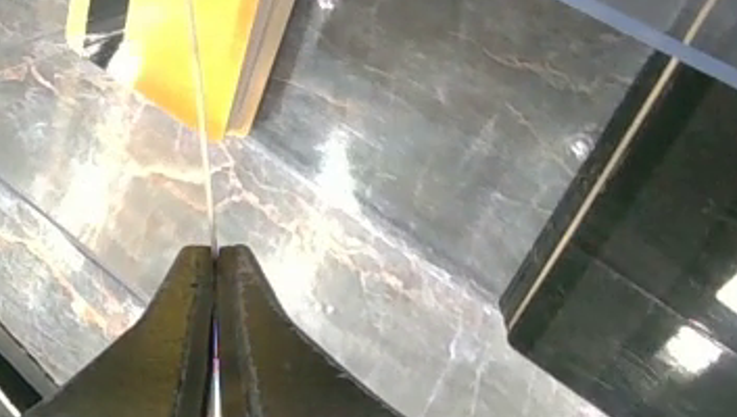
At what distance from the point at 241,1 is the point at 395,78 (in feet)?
0.135

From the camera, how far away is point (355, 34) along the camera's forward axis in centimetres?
19.8

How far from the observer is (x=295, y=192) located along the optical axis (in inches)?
8.84

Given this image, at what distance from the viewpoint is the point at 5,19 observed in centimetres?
25.8

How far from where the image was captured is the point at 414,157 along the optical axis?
0.665 ft

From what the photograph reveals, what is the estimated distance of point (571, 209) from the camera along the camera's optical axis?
0.607 feet

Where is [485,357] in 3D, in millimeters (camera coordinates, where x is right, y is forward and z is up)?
(25, 214, -34)

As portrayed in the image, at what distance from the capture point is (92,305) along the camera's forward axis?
11.39 inches

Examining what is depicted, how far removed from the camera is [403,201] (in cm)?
20.8

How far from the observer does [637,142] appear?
173 millimetres

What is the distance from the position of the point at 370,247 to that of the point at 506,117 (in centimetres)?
5.0

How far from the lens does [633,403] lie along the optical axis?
194 millimetres

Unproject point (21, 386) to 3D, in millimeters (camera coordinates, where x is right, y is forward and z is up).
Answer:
(-133, 335, -69)

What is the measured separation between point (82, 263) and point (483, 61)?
0.159 meters

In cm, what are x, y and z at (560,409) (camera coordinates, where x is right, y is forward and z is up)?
(4.1, 21.0, -4.4)

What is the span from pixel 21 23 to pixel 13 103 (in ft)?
0.096

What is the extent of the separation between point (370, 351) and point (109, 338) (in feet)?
0.343

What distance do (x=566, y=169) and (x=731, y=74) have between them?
0.037 metres
